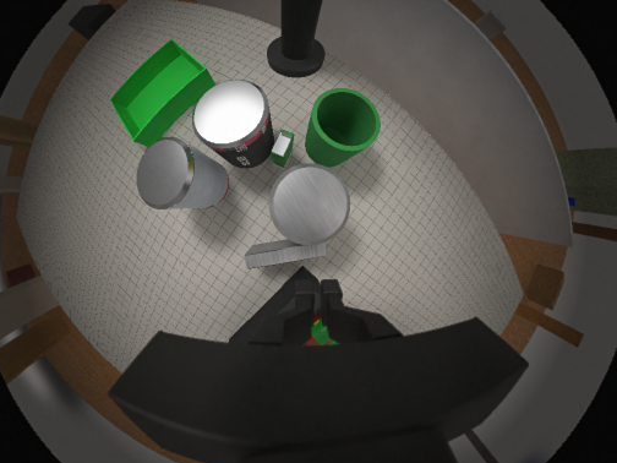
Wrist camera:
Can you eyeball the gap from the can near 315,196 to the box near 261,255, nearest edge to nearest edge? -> About 0.4in
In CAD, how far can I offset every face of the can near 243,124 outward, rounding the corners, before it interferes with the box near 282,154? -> About 0.4in
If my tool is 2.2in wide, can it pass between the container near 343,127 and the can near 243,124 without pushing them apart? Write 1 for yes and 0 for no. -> 0
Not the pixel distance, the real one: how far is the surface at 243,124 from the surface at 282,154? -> About 2.2in
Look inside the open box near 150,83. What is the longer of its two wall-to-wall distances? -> About 5.4in
